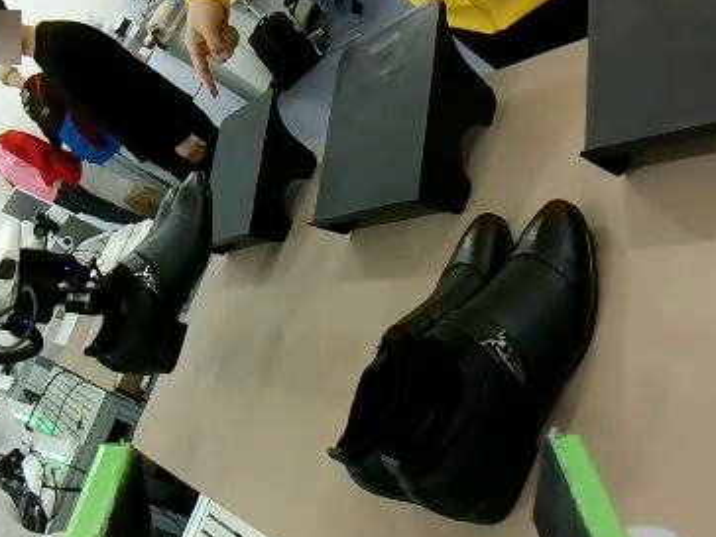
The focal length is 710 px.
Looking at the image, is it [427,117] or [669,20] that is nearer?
[669,20]

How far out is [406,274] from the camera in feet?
2.580

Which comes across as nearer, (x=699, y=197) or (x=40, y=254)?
(x=699, y=197)

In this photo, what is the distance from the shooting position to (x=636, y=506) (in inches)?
16.99

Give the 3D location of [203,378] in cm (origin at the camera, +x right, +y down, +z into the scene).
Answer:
(-24.0, 17.3, 108.5)

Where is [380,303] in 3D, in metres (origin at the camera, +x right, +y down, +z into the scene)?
(0.026, 0.040, 0.800)

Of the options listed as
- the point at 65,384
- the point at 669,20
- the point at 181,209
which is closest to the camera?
the point at 669,20

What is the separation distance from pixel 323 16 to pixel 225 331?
3758 millimetres

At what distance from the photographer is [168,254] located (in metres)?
0.883

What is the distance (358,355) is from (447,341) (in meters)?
0.285

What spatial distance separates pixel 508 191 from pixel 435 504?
1.110ft

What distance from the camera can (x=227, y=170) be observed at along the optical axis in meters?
1.184

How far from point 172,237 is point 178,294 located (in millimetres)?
74

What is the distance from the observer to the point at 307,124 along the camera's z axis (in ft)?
13.178

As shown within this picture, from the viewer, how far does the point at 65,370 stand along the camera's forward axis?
2.556 m

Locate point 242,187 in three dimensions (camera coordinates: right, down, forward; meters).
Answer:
(-0.182, -0.128, 1.115)

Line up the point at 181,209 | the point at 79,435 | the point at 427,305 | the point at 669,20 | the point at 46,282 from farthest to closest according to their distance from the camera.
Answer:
the point at 79,435 → the point at 181,209 → the point at 46,282 → the point at 427,305 → the point at 669,20

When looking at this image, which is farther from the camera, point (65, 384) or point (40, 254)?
point (65, 384)

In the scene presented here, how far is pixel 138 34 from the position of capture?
486.8cm

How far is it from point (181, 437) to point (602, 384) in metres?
0.728

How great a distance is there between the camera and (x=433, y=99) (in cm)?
74.2

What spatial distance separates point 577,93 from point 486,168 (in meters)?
0.129

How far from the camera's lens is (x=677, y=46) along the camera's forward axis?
1.598ft
